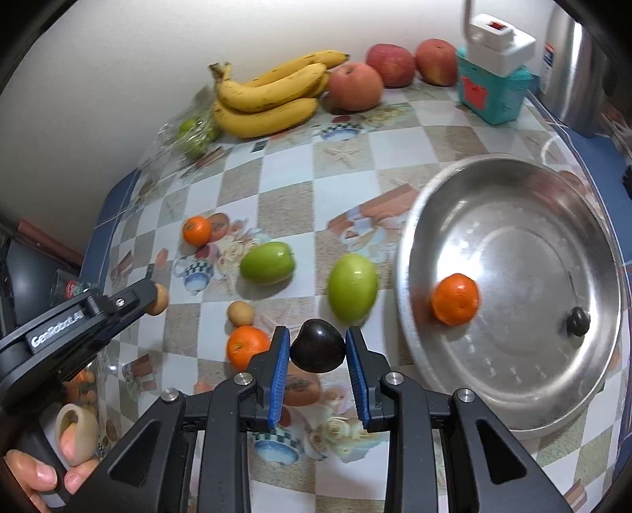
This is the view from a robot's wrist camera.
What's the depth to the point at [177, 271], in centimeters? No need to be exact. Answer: 28 cm.
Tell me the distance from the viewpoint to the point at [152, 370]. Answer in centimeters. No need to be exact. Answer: 25 cm.
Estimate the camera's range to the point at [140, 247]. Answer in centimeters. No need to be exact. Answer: 33 cm.
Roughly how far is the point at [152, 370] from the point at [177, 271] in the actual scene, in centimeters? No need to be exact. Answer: 14 cm.
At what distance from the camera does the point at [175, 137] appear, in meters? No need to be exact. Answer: 0.40 m.
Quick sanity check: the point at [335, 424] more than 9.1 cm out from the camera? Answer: Yes.
